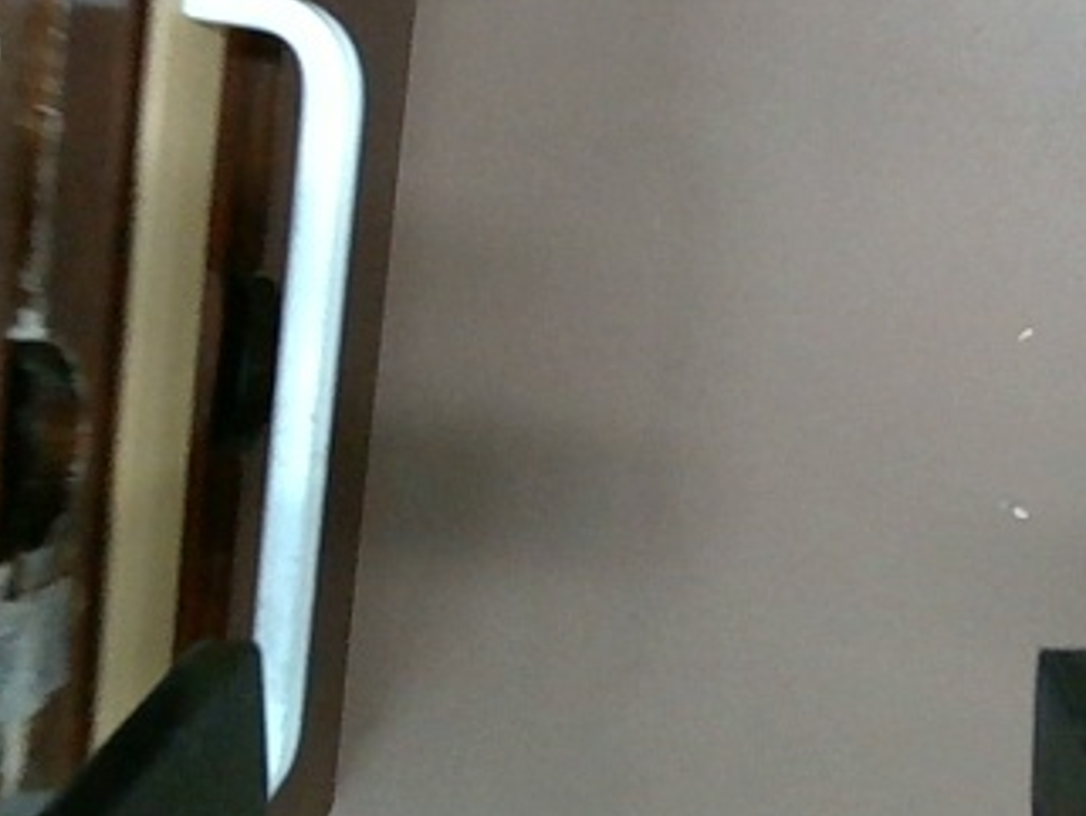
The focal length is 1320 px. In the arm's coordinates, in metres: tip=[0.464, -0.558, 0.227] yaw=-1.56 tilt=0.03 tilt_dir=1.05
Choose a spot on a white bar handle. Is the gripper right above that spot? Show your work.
White bar handle: at (309, 313)
Going straight down, the gripper lands at: (722, 370)
Offset right in the picture ~ -0.071 m
Offset up in the picture ~ 0.041 m
Picture right, in the arm's axes = (cos(yaw), sin(yaw)) = (cos(-1.56), sin(-1.56)) = (0.011, -1.000)
Picture up, in the arm's axes = (-sin(yaw), cos(yaw)) = (1.000, 0.011)
Move = offset right * picture right + offset up * picture up = -0.071 * (0.011, -1.000) + 0.041 * (1.000, 0.011) = (0.040, 0.071) m
New position = tip + move = (0.464, -0.558) + (0.040, 0.071) = (0.504, -0.487) m
Distance to move = sqrt(0.040**2 + 0.071**2) = 0.081 m
Lined up (within 0.02 m)? 0.081 >= 0.02, so no
